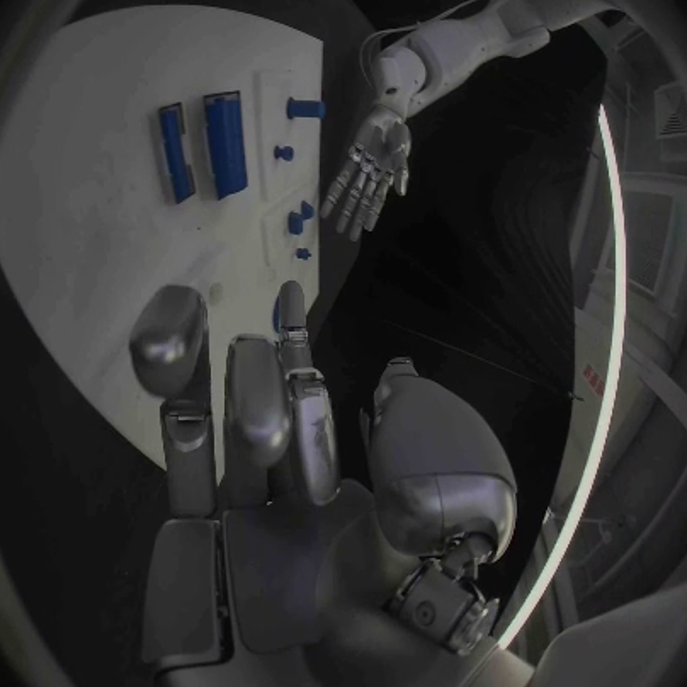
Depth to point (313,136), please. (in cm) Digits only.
29.2
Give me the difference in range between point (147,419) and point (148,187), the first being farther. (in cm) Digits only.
2.8
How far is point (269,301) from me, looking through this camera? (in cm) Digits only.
31.0
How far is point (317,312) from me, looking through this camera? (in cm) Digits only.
53.1
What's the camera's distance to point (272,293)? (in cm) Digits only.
31.6
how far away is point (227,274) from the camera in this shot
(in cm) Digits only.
20.3
